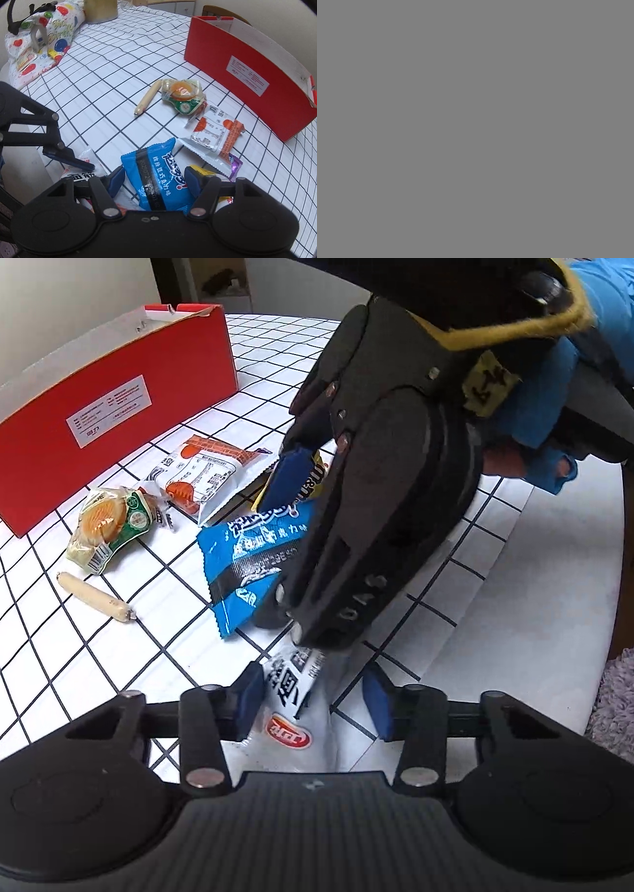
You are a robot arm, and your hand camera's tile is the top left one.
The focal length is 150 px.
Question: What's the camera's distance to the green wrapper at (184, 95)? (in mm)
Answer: About 199 millimetres from the camera.

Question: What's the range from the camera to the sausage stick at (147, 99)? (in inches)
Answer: The depth is 8.7 inches.

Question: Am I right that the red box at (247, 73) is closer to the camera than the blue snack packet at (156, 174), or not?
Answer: no

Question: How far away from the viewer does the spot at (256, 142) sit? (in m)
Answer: Roughly 0.203 metres.

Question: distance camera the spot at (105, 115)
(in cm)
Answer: The camera is 21.3 centimetres from the spot at (105, 115).

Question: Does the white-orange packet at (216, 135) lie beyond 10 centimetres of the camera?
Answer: yes

